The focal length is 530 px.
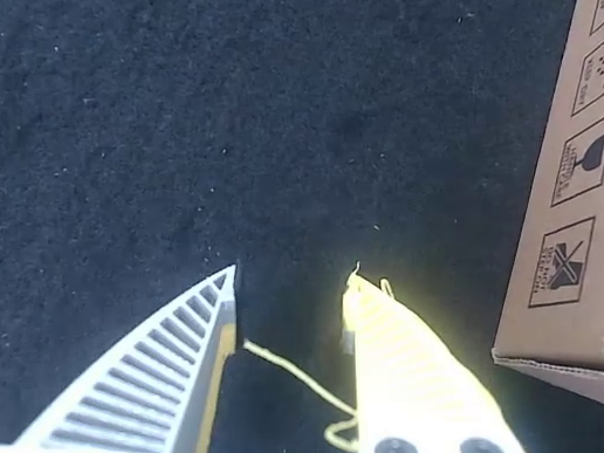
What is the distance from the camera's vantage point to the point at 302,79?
0.176 m

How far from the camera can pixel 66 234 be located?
15.4 cm

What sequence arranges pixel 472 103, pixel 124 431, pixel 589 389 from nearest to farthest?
pixel 124 431
pixel 589 389
pixel 472 103

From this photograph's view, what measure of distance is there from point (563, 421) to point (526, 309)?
1.53 inches

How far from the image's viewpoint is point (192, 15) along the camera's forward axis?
0.177 m

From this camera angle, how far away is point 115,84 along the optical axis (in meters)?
0.167

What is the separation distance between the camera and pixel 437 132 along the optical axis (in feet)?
0.585

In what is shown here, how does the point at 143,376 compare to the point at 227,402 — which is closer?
the point at 143,376

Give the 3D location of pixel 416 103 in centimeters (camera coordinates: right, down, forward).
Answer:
(3.9, -4.2, 18.0)

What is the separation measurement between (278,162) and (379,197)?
1.36 inches

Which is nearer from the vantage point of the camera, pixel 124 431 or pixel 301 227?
pixel 124 431

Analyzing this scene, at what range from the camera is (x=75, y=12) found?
17.1 cm

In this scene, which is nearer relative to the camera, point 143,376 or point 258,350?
point 143,376

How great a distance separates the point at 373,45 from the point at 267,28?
3.7 centimetres

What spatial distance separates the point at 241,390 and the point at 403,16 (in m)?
0.136

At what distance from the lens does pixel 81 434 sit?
8.0 centimetres

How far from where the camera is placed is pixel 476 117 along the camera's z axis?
0.182m

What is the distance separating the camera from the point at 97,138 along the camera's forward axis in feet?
0.533

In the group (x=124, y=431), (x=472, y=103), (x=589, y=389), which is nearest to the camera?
(x=124, y=431)

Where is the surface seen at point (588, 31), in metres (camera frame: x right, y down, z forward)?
(0.095, -0.065, 0.177)

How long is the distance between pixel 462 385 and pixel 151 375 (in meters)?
0.054

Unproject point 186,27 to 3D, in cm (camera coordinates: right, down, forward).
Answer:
(-3.8, -6.6, 17.5)

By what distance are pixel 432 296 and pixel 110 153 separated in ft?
0.353
